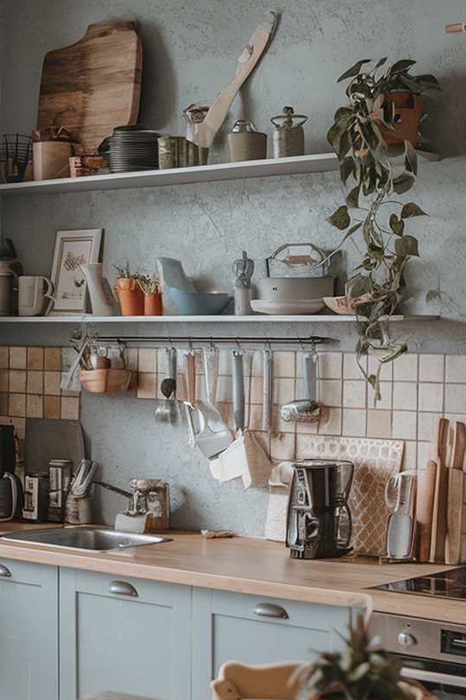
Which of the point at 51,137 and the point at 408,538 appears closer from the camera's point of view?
the point at 408,538

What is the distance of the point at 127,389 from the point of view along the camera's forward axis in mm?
4914

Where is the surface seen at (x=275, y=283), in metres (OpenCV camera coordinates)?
(0.13, -0.21, 4.23)

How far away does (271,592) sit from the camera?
12.0 feet

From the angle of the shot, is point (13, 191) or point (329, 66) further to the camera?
point (13, 191)

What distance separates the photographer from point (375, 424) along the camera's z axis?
4252mm

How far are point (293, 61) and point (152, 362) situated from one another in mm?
1167

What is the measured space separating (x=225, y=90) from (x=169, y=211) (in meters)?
0.49

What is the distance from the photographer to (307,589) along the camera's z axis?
3.57m

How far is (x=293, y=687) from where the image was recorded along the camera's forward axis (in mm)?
2729

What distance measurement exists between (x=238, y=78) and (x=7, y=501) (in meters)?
1.75

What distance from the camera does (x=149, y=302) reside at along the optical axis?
15.5 feet

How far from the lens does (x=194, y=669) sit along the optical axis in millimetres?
3882

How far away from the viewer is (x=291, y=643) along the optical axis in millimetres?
3659

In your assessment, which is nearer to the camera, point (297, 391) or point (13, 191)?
point (297, 391)

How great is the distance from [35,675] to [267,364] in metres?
1.27

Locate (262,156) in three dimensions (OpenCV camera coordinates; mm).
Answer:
(95, -625, 4421)

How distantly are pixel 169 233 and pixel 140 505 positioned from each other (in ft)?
3.18

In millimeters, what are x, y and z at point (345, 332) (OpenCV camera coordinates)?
(364, -57, 4361)

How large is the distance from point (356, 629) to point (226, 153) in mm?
2815

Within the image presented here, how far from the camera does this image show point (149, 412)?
16.0 feet
